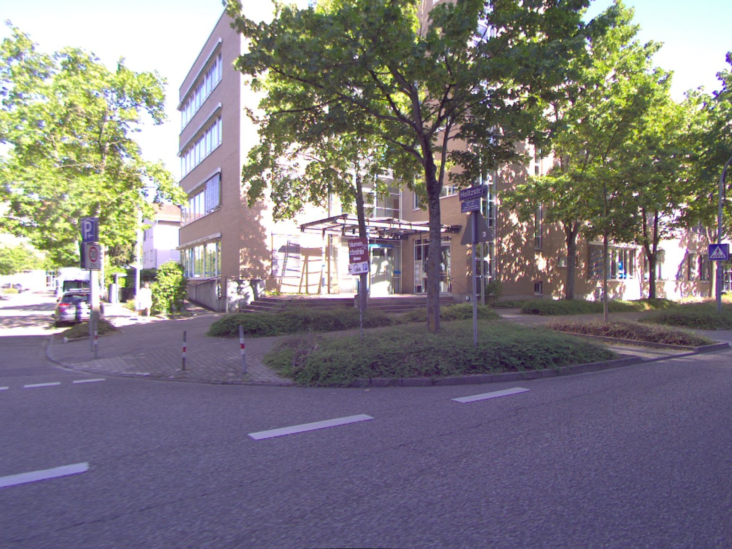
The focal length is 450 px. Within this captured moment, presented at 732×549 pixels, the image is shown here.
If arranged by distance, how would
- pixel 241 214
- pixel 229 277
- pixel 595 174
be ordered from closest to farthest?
1. pixel 595 174
2. pixel 229 277
3. pixel 241 214

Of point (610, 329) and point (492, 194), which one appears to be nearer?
point (610, 329)

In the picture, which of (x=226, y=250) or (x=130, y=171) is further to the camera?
(x=226, y=250)

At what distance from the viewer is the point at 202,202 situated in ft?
98.4

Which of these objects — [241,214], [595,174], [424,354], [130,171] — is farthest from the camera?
[241,214]

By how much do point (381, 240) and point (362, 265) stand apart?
20.7m

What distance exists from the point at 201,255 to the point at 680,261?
38637 millimetres

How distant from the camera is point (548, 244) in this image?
2759 cm

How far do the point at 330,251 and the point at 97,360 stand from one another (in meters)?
17.5

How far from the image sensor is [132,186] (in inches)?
595

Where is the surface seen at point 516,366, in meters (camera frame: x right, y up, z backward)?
(2.68, -1.57, -8.06)

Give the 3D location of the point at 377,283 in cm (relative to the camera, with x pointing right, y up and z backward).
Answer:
(64, -49, -2595)

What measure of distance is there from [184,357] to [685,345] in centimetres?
1164

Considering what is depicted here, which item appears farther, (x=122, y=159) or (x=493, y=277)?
(x=493, y=277)

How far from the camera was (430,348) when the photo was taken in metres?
8.18

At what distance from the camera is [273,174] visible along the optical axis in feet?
58.4

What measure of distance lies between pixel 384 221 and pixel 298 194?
5.06m

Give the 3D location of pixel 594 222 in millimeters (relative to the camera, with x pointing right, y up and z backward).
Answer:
(7298, 1592, -14554)

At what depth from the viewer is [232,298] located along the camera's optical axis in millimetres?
20515

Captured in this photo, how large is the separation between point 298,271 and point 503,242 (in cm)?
1160

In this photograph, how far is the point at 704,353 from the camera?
9882 millimetres

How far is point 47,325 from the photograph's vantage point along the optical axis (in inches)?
714

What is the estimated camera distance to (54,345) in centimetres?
1205
